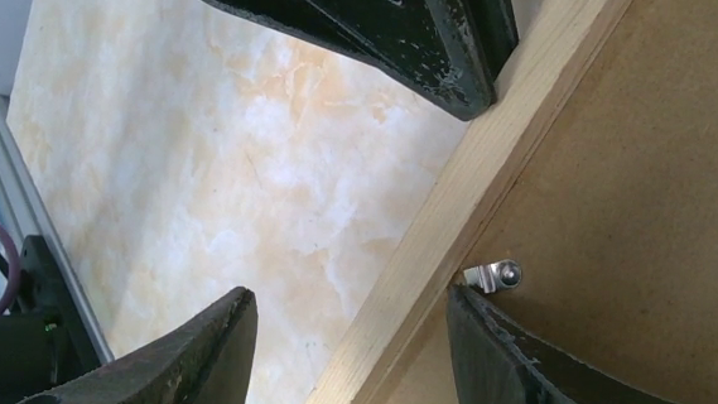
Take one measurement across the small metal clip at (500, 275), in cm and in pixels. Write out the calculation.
Physical size ≈ 1.5 cm
Edge pixels: (465, 283), (520, 271)
Apparent size = sqrt((520 - 465)^2 + (283 - 271)^2) = 56 px
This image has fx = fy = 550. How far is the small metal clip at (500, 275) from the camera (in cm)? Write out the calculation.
Distance from the camera = focal length * physical size / apparent size = 550 * 1.5 / 56 = 14.7 cm
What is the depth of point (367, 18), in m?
0.123
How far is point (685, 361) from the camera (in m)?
0.114
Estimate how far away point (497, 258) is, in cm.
14.4
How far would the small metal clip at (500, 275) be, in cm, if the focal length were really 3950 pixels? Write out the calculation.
Distance from the camera = focal length * physical size / apparent size = 3950 * 1.5 / 56 = 105.8 cm
